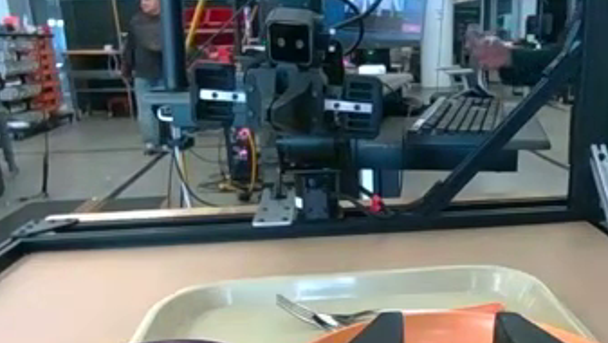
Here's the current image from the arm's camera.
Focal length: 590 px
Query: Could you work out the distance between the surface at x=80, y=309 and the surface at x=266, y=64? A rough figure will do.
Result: approx. 294 mm
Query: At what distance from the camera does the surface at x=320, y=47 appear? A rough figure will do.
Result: approx. 617 mm
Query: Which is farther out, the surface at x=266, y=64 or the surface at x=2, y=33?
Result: the surface at x=2, y=33
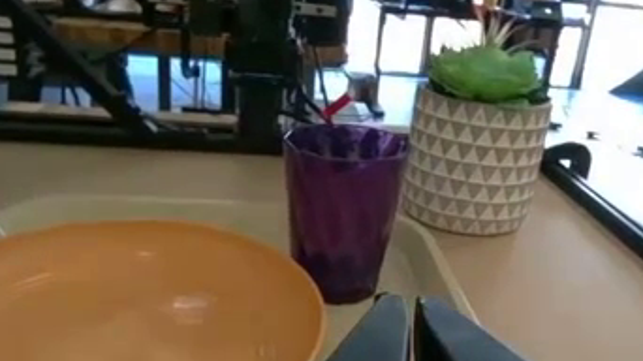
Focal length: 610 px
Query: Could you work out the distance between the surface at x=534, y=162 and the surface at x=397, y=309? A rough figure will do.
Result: approx. 526 mm
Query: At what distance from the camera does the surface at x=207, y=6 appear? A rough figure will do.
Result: approx. 552 mm
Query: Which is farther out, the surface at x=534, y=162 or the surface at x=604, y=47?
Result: the surface at x=604, y=47
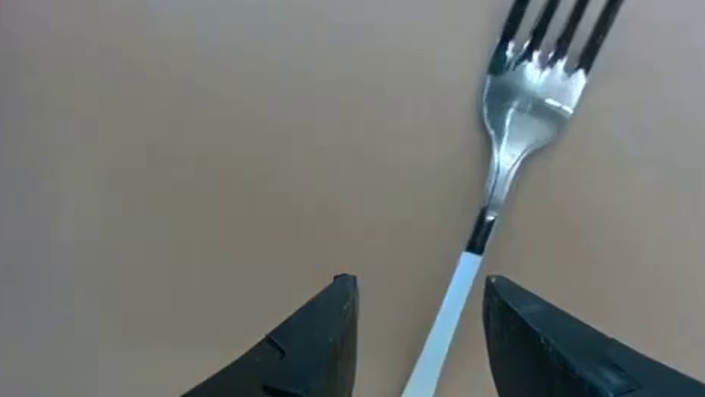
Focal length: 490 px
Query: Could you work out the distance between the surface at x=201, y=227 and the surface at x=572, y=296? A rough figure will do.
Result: approx. 127 mm
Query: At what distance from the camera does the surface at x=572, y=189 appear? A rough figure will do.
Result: approx. 155 mm
